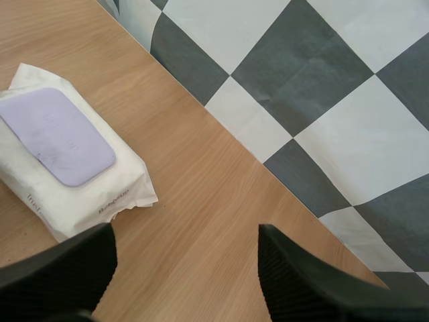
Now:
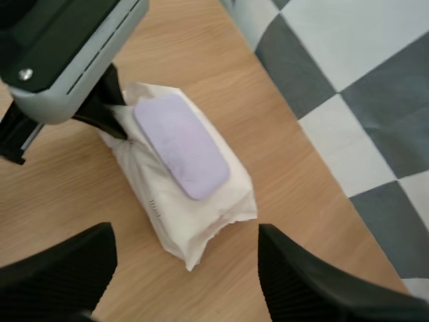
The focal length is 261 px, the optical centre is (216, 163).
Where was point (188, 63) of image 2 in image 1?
[84, 72]
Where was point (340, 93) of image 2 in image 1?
[231, 75]
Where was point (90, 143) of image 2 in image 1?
out of view
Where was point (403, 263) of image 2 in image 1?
[316, 205]
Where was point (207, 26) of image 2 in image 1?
[96, 34]
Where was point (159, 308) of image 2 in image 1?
[109, 307]
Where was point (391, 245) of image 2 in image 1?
[304, 193]
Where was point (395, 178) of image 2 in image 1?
[291, 137]
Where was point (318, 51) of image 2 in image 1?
[204, 42]
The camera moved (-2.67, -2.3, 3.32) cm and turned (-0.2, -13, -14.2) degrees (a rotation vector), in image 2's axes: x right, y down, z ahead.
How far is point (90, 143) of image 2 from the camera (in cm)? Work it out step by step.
Match in image 1: out of view, so can't triangulate
Estimated depth: about 30.9 cm
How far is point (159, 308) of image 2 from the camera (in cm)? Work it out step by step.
Match in image 1: (109, 307)
Lens distortion: small
Without the rotation = (109, 307) rotated by (0.2, 13, 14.2) degrees = (144, 274)
Shift in y = 274 - 308 = -34 px
Pixels from centre = 274 - 163 = 111 px
Depth = (focal length * move down - pixels from centre * move ahead) / shift = (261 * (-2.3) - 111 * 3.32) / (-34) = (-600.3 - 368.52) / (-34) = -968.82 / (-34) = 28.5 cm
